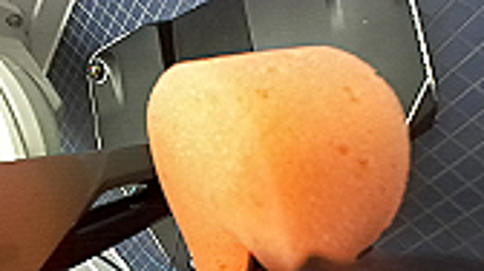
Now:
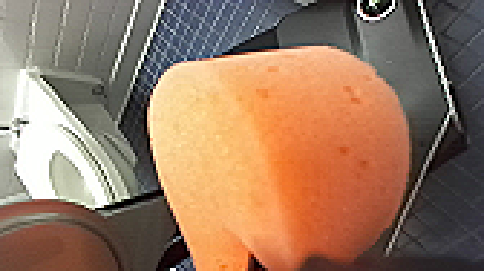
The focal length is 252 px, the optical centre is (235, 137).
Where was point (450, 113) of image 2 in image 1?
[427, 82]
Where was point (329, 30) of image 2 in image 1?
out of view
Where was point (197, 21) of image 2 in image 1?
out of view
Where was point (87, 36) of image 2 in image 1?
out of view
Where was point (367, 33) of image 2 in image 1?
out of view
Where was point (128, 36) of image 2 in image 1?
out of view
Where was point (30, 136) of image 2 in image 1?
out of view
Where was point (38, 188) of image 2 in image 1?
out of view
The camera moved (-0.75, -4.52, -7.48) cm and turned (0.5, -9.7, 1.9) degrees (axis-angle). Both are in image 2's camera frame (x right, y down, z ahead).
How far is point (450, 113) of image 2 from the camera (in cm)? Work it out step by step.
In image 1: (427, 82)
Lens distortion: small
Without the rotation = (427, 82) rotated by (-0.5, 9.7, -1.9) degrees = (502, 67)
Parallax in x = 502 - 450 = 52 px
Pixels from centre = 502 - 235 = 267 px
Depth = (focal length * move right - pixels from centre * move ahead) / parallax = (252 * (-0.75) - 267 * (-7.48)) / 52 = (-189 - (-1997.16)) / 52 = 1808.16 / 52 = 34.8 cm
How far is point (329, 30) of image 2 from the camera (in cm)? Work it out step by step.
In image 1: out of view, so can't triangulate
Depth by eye ~ 43.8 cm
